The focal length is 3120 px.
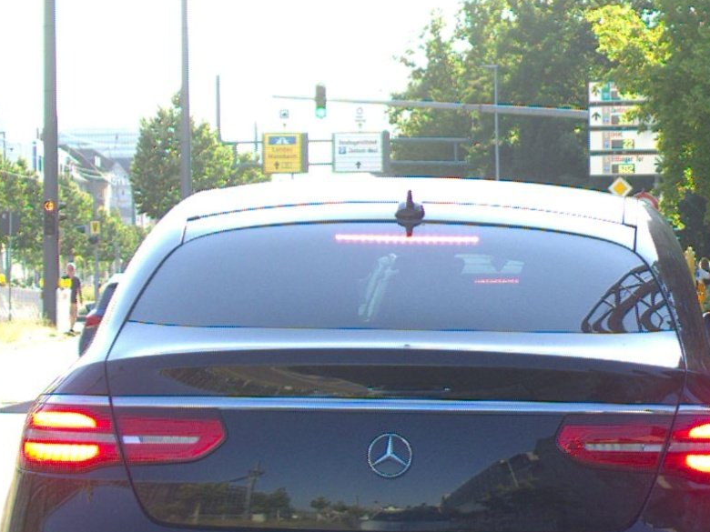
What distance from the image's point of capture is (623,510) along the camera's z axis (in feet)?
23.0

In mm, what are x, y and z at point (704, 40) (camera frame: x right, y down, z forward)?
(6053, -3896, 53869)

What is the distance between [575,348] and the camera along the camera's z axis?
7.27m

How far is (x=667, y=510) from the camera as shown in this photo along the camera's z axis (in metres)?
6.99

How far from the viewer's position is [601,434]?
23.1 ft

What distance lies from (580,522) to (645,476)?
193 millimetres

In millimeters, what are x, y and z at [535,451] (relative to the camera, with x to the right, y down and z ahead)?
(403, 412, 6952)

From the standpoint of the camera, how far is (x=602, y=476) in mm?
6906

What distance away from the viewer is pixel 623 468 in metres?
7.02

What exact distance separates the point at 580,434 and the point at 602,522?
0.67 ft

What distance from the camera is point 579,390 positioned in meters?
7.03

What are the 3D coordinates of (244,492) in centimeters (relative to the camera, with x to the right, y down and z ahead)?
(-25, 51, 706)

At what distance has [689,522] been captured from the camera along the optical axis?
7005 mm

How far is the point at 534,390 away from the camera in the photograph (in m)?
7.05
